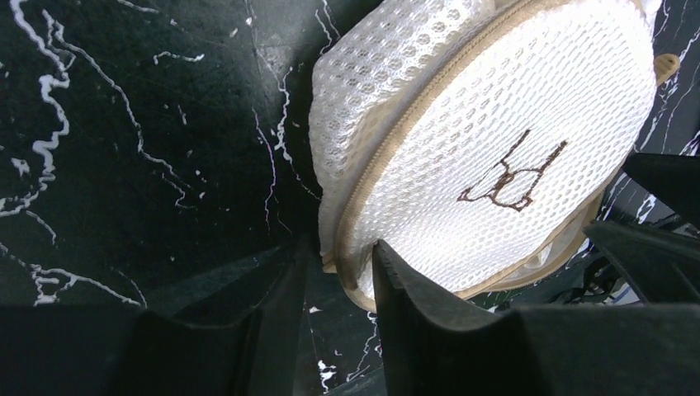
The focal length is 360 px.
[request] Say whether point [572, 56] sits closer to the lens than point [404, 345] does. Return a boolean.
[reply] False
[request] Distance, point [373, 91] to point [144, 193]? [cm] Just the number.
[reply] 8.0
[request] For this image, determine the depth of point [321, 318]. [cm] Just the number.
[reply] 19.7
[request] From this vantage point, how far off is point [413, 239]? [cm] Just the number.
[reply] 15.1
[request] Can you tell how far point [54, 276] is from the camera? [cm] Just the number.
[reply] 11.8
[request] Guess how far point [144, 193] is from the lens. [cm] Just the number.
[reply] 11.6
[request] Taking depth into account, what's the distance between point [321, 318] and point [54, 276]? [cm] Just the number.
[reply] 12.3
[request] Let me know the depth of point [373, 91]. [cm] Just the number.
[reply] 9.9
